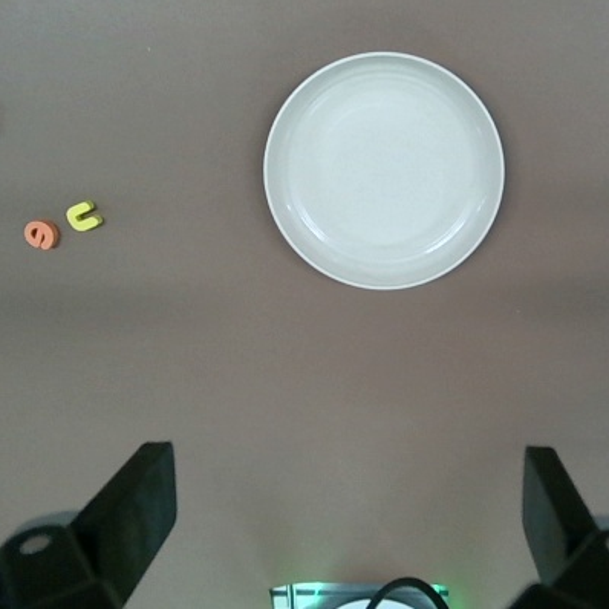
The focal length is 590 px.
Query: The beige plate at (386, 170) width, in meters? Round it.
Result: Something like 0.20m.
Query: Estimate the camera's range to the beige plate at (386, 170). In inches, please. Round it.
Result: The camera is 20in from the beige plate at (386, 170).
